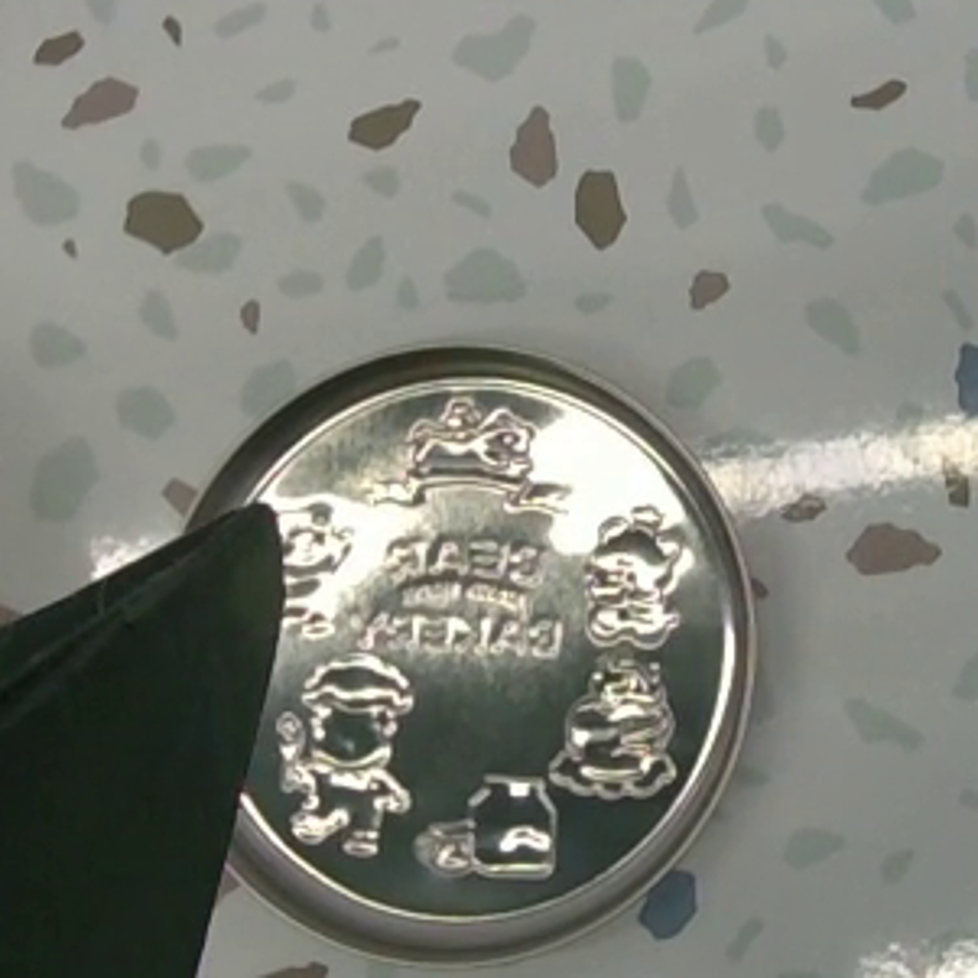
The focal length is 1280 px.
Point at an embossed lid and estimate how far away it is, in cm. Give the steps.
Position in the image: (514, 667)
Endpoints: (447, 348), (516, 954)
Apparent span = sqrt((516 - 447)^2 + (954 - 348)^2) = 610 px
Physical span ≈ 13.9 cm
Distance = focal length * physical span / apparent span = 1280 * 13.9 / 610 = 29.2 cm
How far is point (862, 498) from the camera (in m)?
0.301
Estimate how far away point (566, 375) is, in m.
0.304
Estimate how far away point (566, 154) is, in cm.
32.1
